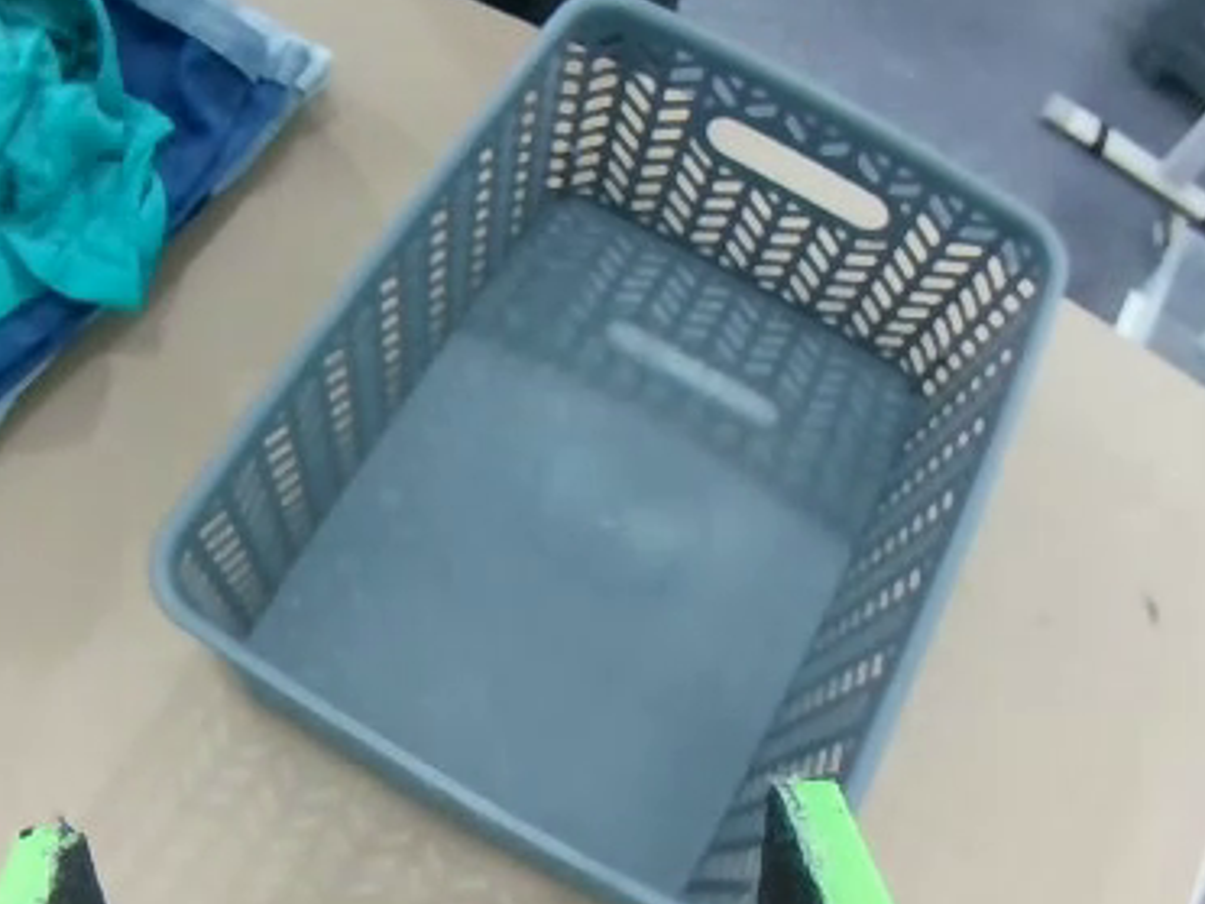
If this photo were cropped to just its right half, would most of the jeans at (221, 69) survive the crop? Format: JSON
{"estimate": "no"}
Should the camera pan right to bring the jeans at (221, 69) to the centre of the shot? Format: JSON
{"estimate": "no"}
